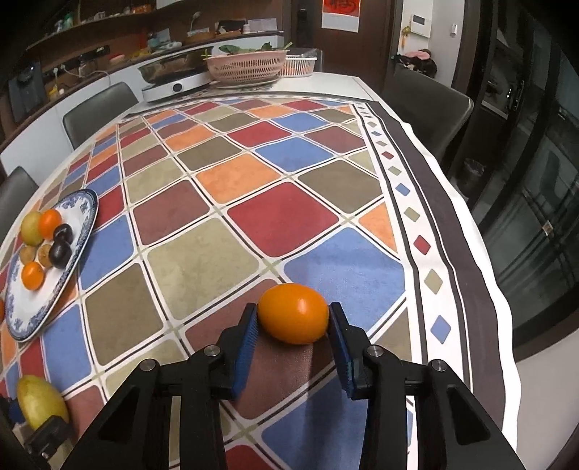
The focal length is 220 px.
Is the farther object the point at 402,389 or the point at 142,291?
the point at 142,291

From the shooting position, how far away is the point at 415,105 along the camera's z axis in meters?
0.381

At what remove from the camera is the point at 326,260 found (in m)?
0.152

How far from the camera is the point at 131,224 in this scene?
17.2 cm

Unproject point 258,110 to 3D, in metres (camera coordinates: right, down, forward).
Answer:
(-0.061, -0.251, 0.344)

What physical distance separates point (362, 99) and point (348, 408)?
1.895 ft

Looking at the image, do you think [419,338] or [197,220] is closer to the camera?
[419,338]

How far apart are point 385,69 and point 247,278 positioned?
7.566 ft

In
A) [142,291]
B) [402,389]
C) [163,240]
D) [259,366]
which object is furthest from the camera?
[163,240]

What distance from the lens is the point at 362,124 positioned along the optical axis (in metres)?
0.314

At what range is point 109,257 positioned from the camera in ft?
0.486

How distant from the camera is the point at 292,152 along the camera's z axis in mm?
240

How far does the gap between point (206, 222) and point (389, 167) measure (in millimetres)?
206

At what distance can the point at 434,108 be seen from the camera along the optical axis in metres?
0.327

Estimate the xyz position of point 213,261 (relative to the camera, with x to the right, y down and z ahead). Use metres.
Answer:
(-0.056, 0.009, 0.149)

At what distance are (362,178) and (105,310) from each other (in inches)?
10.29

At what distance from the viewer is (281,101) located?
38.4 centimetres
